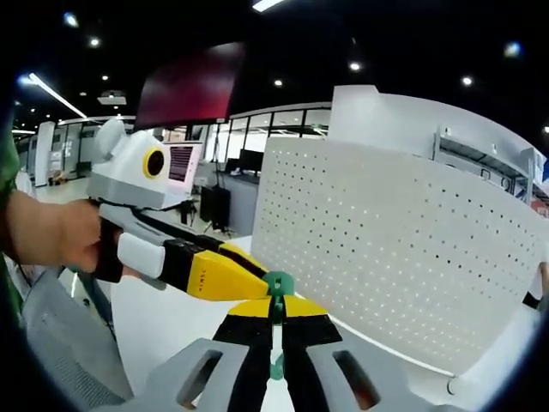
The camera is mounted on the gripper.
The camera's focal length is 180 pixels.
### is the camera less than 8.8 cm away from the green hook assembly at (276, 288)
no

### is the camera less than 500 cm away from pixel (361, 140)
yes

### is the camera less than 500 cm away from pixel (335, 87)
yes

### is the camera less than 10 cm away from pixel (364, 227)
no

### is the camera less than 10 cm away from pixel (339, 202)
no

### is the camera less than 750 cm away from pixel (269, 118)
yes

### Estimate the camera's range to pixel (287, 327).
It's 7.0 cm away.

